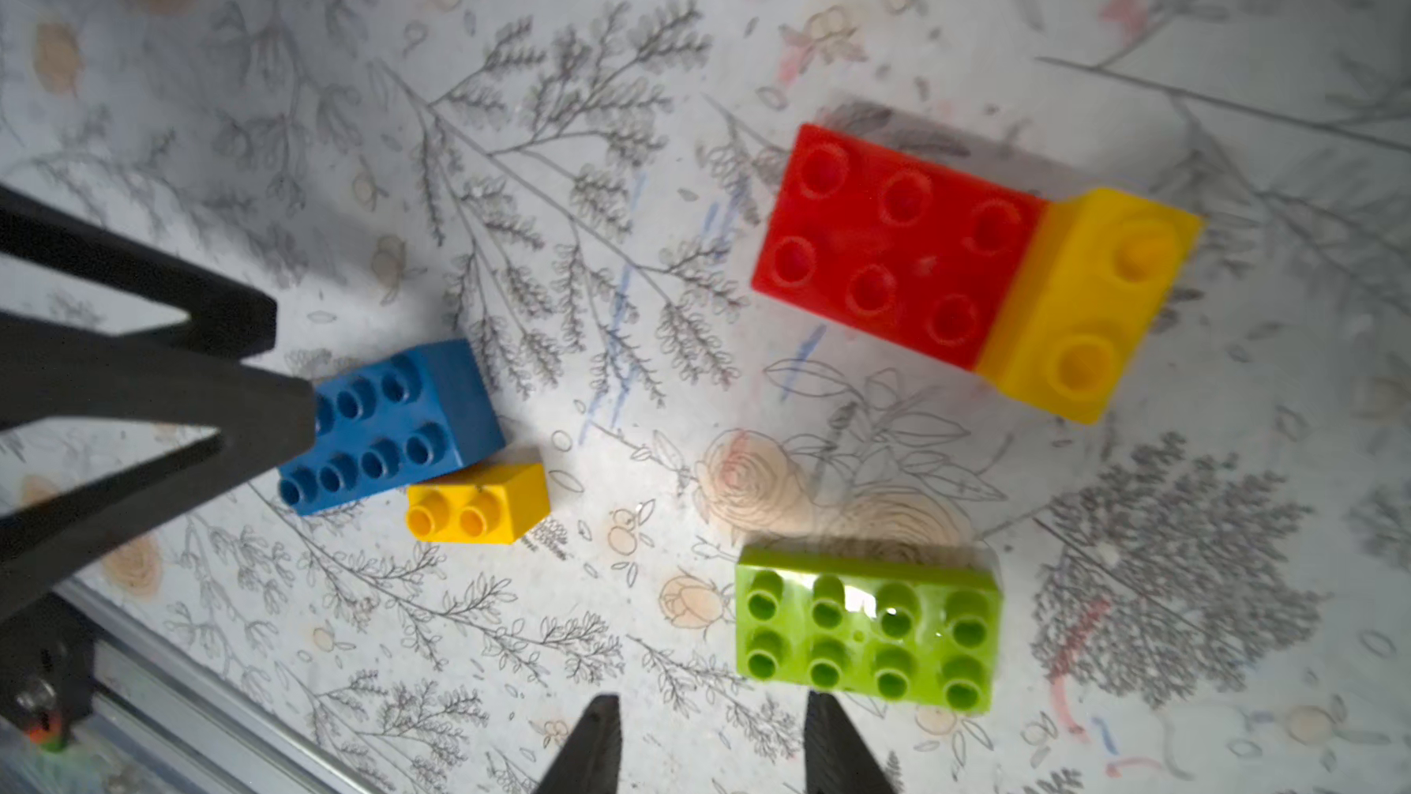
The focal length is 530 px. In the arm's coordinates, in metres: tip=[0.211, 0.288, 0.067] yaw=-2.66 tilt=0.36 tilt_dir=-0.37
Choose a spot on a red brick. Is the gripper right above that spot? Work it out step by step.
Red brick: pixel (887, 250)
Where the gripper would land: (753, 600)
Offset right in the picture ≈ 0.026 m
Offset up in the picture ≈ 0.079 m
Picture right, in the arm's axes = (cos(yaw), sin(yaw)) = (cos(-2.66), sin(-2.66)) = (-0.886, -0.463)
Picture up, in the arm's axes = (-sin(yaw), cos(yaw)) = (0.463, -0.886)
Move = offset right × picture right + offset up × picture up = 0.026 × (-0.886, -0.463) + 0.079 × (0.463, -0.886) = (0.014, -0.082) m
Target = tip + move = (0.211, 0.288) + (0.014, -0.082) = (0.225, 0.206) m
Length of the move = √(0.014² + (-0.082)²) = 0.083 m
Lined up (within 0.02 m)? 0.083 ≥ 0.02, so no
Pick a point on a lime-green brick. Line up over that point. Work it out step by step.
Lime-green brick: pixel (867, 626)
Where the gripper would land: (753, 600)
Offset right in the picture ≈ 0.028 m
Offset up in the picture ≈ -0.005 m
Picture right, in the arm's axes = (cos(yaw), sin(yaw)) = (cos(-2.66), sin(-2.66)) = (-0.886, -0.463)
Picture up, in the arm's axes = (-sin(yaw), cos(yaw)) = (0.463, -0.886)
Move = offset right × picture right + offset up × picture up = 0.028 × (-0.886, -0.463) + (-0.005) × (0.463, -0.886) = (-0.027, -0.009) m
Target = tip + move = (0.211, 0.288) + (-0.027, -0.009) = (0.184, 0.279) m
Length of the move = √((-0.027)² + (-0.009)²) = 0.028 m
Lined up to begin with (within 0.02 m)? 0.028 ≥ 0.02, so no
